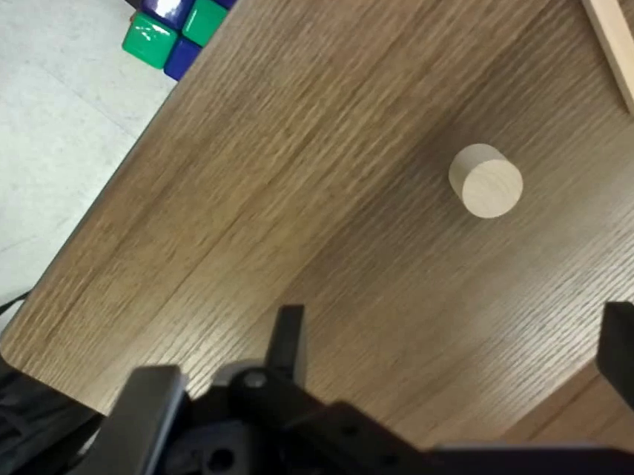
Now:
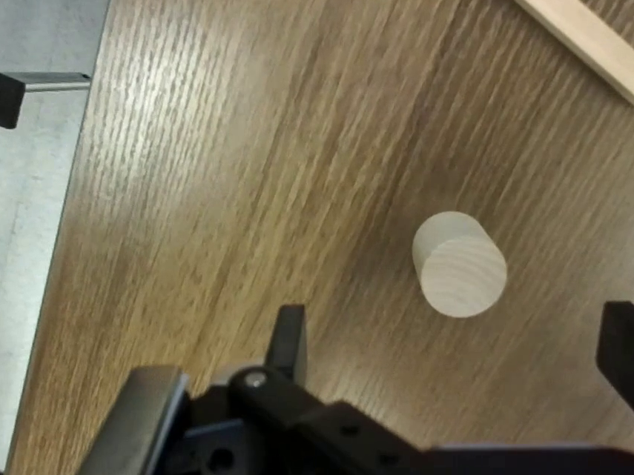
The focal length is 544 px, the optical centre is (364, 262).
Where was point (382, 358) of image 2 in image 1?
[399, 237]
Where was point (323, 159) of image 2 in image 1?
[416, 75]
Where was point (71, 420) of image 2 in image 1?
[139, 216]
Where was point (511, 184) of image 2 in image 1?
[534, 138]
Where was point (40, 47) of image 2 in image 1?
out of view
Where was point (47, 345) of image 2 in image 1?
[146, 148]
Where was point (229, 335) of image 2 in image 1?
[294, 185]
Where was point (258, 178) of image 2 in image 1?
[364, 73]
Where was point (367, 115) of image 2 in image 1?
[459, 54]
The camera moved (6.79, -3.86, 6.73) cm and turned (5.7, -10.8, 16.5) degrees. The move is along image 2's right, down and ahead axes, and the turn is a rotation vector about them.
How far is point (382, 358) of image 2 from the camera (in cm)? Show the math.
Same point in image 1: (399, 237)
Lens distortion: small
Corrected for the turn = (399, 237) rotated by (-5.7, 10.8, -16.5) degrees = (502, 266)
Disparity in x = 502 - 382 = 120 px
Pixels from centre = 502 - 364 = 138 px
Depth = (focal length · move right - pixels from centre · move ahead) / disparity = (544 · 6.79 - 138 · 6.73) / 120 = (3693.76 - 928.74) / 120 = 2765.02 / 120 = 23.0 cm
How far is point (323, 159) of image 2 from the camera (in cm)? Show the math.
Same point in image 1: (416, 75)
Lens distortion: small
Corrected for the turn = (416, 75) rotated by (-5.7, 10.8, -16.5) degrees = (470, 107)
Disparity in x = 470 - 323 = 147 px
Pixels from centre = 470 - 364 = 106 px
Depth = (focal length · move right - pixels from centre · move ahead) / disparity = (544 · 6.79 - 106 · 6.73) / 147 = (3693.76 - 713.38) / 147 = 2980.38 / 147 = 20.3 cm
